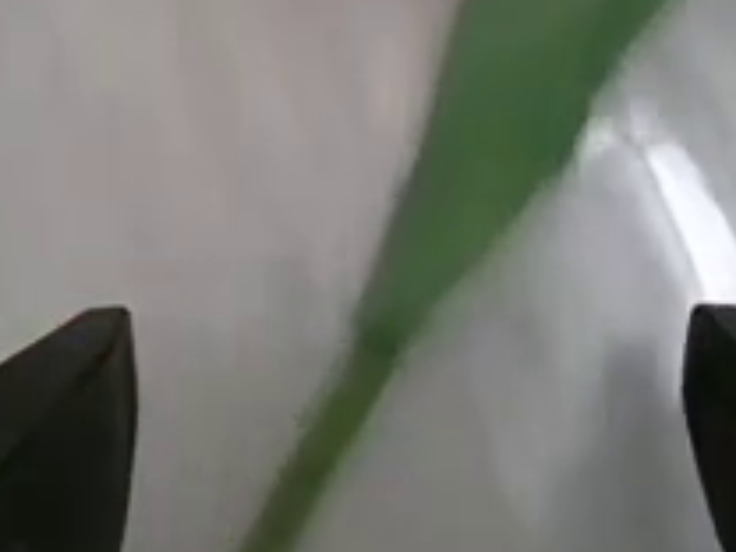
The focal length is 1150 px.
What distance separates point column 582, row 433 from the camera? Give it in m.
Answer:
I'd estimate 0.127 metres.
Distance of point column 398, row 54 from the lens? Give it in m.
Answer:
About 0.132 metres from the camera.
From this vantage point, how far off is point column 118, row 299? Give it in m.
Answer:
0.127 metres.
